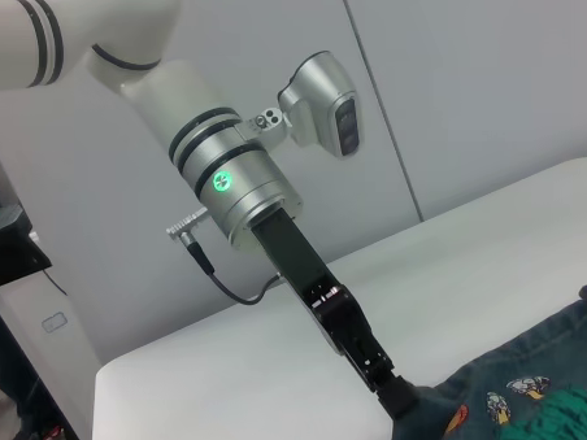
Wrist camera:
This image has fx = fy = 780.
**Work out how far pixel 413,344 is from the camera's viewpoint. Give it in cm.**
61.7

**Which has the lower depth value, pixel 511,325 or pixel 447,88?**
pixel 511,325

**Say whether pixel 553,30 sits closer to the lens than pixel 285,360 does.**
No

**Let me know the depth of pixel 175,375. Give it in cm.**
74.7

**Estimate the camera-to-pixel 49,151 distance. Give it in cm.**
81.1

